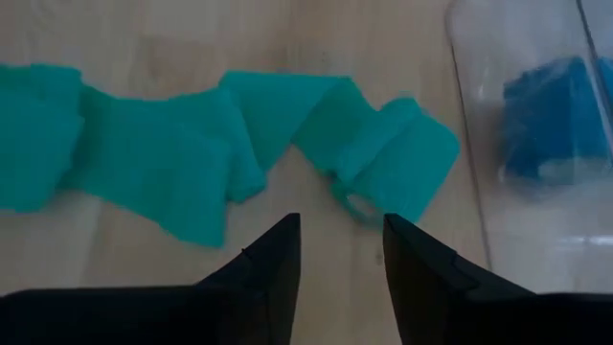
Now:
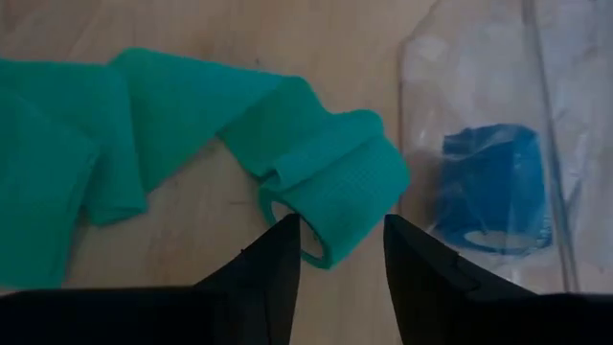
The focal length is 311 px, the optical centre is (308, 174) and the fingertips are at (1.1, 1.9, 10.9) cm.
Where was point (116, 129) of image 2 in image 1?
[237, 133]
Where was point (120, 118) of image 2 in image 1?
[237, 124]
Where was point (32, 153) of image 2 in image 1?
[190, 159]
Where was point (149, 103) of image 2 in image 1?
[252, 109]
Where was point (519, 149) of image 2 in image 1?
[575, 79]
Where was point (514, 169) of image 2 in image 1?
[572, 99]
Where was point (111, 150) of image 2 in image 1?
[237, 149]
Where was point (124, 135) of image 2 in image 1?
[242, 136]
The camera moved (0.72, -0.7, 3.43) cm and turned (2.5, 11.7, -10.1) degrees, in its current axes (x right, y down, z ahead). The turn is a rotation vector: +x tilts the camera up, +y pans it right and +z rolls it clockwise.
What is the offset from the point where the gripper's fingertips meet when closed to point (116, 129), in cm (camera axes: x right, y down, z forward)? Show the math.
Match in image 1: (237, 133)
Lens distortion: small
Corrected for the turn = (237, 133) rotated by (-2.5, -11.7, 10.1) degrees = (175, 126)
Parallax in x = 175 − 116 = 59 px
Pixels from centre = 175 − 308 = -133 px
Depth = (focal length × move right − pixels from centre × move ahead) / parallax = (311 × 0.72 − (-133) × 3.43) / 59 = (223.92 − (-456.19)) / 59 = 680.11 / 59 = 11.5 cm
Right of the camera = (x − centre x) × depth / focal length = (116 − 308) × 11.5 / 311 = -7.1 cm
Down from the camera = (y − centre y) × depth / focal length = (129 − 174) × 11.5 / 311 = -1.7 cm
Offset = (right, down, depth) − fingertips = (-7.1, -1.7, 11.5) − (1.1, 1.9, 10.9) = (-8.2, -3.6, 0.6) cm
Would the fingertips close on that exact spot? no
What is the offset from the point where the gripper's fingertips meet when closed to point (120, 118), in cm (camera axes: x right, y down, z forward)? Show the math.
Match in image 1: (237, 124)
Lens distortion: small
Corrected for the turn = (237, 124) rotated by (-2.5, -11.7, 10.1) degrees = (177, 117)
Parallax in x = 177 − 120 = 57 px
Pixels from centre = 177 − 308 = -131 px
Depth = (focal length × move right − pixels from centre × move ahead) / parallax = (311 × 0.72 − (-131) × 3.43) / 57 = (223.92 − (-449.33)) / 57 = 673.25 / 57 = 11.8 cm
Right of the camera = (x − centre x) × depth / focal length = (120 − 308) × 11.8 / 311 = -7.1 cm
Down from the camera = (y − centre y) × depth / focal length = (118 − 174) × 11.8 / 311 = -2.1 cm
Offset = (right, down, depth) − fingertips = (-7.1, -2.1, 11.8) − (1.1, 1.9, 10.9) = (-8.2, -4.0, 0.9) cm
Would the fingertips close on that exact spot? no
